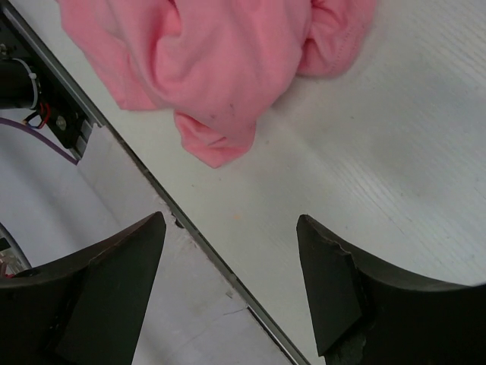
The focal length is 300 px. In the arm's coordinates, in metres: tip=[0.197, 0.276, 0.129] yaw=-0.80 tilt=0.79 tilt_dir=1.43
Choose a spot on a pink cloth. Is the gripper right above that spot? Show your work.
Pink cloth: at (213, 60)
Spot straight below the gripper: (309, 173)
Offset right in the image ≈ -0.034 m
Offset up in the image ≈ 0.079 m
Image right, in the arm's axes = (cos(yaw), sin(yaw)) = (cos(-0.80), sin(-0.80)) = (0.697, -0.717)
Image up, in the arm's axes = (-sin(yaw), cos(yaw)) = (0.717, 0.697)
Move = offset right · image right + offset up · image up = -0.034 · (0.697, -0.717) + 0.079 · (0.717, 0.697) = (0.033, 0.079) m
Goal = tip + move = (0.197, 0.276) + (0.033, 0.079) = (0.230, 0.355) m
Distance to move = √(0.033² + 0.079²) = 0.086 m
Lined up (within 0.02 m)? 0.086 ≥ 0.02, so no
